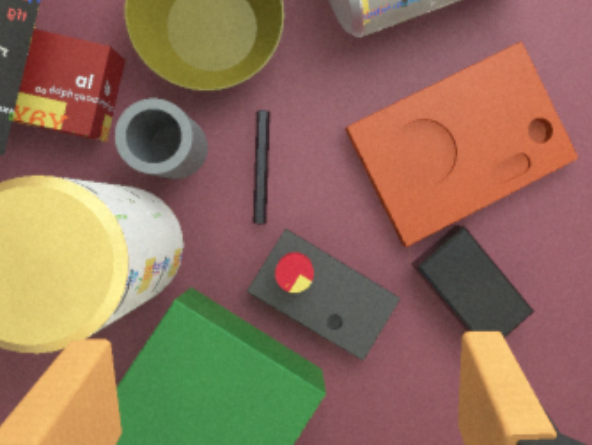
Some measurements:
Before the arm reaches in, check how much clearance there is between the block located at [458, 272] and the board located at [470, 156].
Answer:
0.3 cm
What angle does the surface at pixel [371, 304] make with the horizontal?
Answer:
0 deg
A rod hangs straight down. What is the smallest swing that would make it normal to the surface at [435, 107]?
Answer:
0 deg
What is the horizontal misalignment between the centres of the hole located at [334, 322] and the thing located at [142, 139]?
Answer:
13.3 cm
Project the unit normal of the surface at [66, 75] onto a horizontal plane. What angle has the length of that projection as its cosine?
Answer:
90 deg
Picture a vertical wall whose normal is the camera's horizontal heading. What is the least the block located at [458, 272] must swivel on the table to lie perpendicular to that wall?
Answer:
39 deg
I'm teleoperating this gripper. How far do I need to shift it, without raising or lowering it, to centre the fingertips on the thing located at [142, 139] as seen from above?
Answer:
9.9 cm
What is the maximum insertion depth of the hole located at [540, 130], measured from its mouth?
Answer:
1.0 cm
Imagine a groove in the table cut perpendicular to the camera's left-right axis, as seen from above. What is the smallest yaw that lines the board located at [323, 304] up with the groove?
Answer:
57 deg
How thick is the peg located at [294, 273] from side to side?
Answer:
2.0 cm
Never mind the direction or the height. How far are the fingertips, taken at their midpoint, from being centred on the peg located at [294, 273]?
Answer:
0.4 cm
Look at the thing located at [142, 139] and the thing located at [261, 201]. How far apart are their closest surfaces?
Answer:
2.7 cm
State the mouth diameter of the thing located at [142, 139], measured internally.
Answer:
2.6 cm
